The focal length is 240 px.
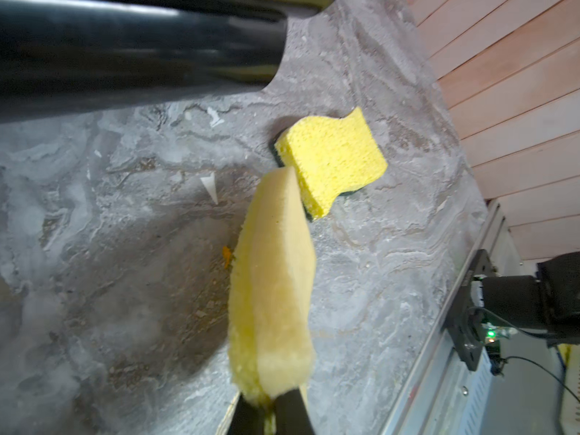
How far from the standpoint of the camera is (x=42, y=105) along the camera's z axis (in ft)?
0.274

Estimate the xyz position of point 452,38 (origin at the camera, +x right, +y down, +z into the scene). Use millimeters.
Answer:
(327, -339, 533)

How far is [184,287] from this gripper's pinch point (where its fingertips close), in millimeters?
65

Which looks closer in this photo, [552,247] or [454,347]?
[454,347]

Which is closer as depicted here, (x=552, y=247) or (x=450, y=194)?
(x=450, y=194)

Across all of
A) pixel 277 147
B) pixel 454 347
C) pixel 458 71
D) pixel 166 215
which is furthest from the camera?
pixel 458 71

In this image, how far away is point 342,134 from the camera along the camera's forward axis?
0.711ft

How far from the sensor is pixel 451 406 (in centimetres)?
27.6

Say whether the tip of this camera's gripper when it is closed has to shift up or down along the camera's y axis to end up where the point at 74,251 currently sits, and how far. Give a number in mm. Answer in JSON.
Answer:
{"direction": "up", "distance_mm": 38}

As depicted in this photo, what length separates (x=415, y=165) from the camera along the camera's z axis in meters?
0.353

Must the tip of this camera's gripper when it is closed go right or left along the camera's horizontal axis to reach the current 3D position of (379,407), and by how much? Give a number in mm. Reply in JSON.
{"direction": "right", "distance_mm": 82}

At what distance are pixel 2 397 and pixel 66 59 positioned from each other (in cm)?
12.0

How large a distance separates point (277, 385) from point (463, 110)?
66.9 centimetres

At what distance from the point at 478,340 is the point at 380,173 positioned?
0.858 ft

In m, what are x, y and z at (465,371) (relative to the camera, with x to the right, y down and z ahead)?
(0.212, 0.176, 0.313)

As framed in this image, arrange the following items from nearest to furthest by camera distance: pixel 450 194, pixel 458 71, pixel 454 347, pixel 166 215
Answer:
1. pixel 166 215
2. pixel 454 347
3. pixel 450 194
4. pixel 458 71

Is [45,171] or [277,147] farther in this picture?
[277,147]

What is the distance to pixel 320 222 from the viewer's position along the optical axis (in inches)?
8.33

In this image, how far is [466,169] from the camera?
492mm

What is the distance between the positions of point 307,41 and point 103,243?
0.257 meters

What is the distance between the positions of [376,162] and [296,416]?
0.216m

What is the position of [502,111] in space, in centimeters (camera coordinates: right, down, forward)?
(41.6, -19.5, 52.5)

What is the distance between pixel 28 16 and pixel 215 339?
14.4 cm

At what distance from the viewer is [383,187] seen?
28.8cm

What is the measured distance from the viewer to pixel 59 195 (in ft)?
0.345

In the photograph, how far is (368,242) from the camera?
248 mm

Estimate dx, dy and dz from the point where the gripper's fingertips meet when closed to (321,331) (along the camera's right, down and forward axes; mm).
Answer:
(31, 29, 93)
